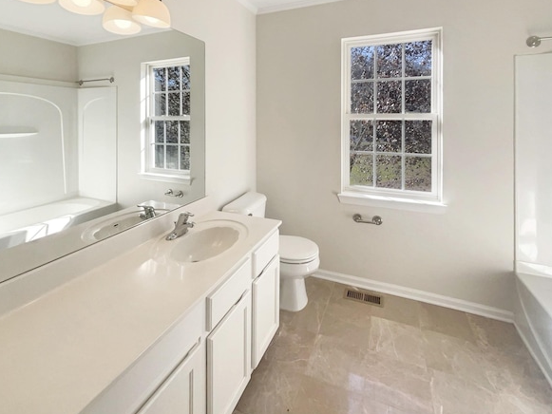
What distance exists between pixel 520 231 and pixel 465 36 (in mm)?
1436

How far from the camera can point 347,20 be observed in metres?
2.33

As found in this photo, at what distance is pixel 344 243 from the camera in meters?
2.64

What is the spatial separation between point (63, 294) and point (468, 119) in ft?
8.46

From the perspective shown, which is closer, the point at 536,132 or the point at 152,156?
the point at 152,156

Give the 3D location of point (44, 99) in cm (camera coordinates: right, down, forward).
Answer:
(-83, -39, 103)

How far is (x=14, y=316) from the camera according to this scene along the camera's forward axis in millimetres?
923

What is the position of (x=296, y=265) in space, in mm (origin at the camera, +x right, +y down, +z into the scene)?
(152, 422, 2106)

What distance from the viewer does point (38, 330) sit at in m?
0.84

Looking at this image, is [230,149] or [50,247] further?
[230,149]

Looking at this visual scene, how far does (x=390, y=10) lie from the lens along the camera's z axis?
2.19m

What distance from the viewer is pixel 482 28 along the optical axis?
1972 mm

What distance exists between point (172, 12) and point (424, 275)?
8.51ft

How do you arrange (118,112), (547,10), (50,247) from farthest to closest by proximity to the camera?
(547,10)
(118,112)
(50,247)

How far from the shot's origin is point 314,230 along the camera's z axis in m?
2.73

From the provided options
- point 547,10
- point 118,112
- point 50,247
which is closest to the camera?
point 50,247

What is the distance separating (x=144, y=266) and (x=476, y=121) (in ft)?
7.66

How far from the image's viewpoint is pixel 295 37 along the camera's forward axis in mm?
2514

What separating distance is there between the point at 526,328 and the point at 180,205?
7.83ft

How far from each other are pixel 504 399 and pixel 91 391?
6.34 feet

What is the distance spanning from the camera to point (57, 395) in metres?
0.63

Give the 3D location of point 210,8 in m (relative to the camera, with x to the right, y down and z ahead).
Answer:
(-0.46, -1.38, 1.97)

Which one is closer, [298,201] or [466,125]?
[466,125]
